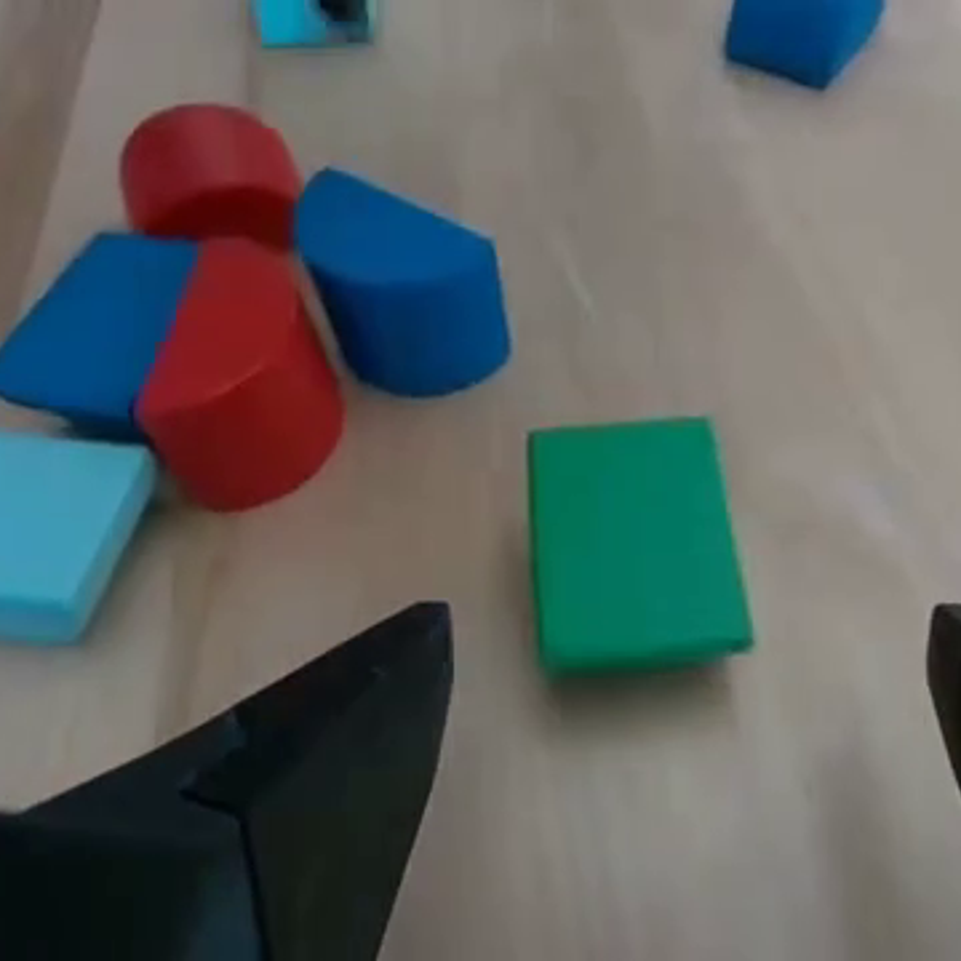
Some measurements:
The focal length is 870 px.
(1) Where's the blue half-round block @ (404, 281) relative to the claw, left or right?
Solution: left
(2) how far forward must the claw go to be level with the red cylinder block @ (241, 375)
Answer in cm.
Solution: around 3.5 cm
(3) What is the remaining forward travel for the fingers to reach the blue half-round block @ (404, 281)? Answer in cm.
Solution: around 4.9 cm
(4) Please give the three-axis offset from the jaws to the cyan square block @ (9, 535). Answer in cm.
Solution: left: 10.1 cm, up: 0.2 cm, forward: 2.4 cm
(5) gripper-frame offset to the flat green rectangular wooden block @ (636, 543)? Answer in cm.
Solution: left: 0.6 cm, up: 0.4 cm, forward: 1.9 cm
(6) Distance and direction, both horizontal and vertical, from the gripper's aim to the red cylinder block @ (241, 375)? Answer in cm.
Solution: left: 6.7 cm, up: 2.4 cm
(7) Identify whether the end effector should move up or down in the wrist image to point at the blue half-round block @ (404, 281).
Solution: up
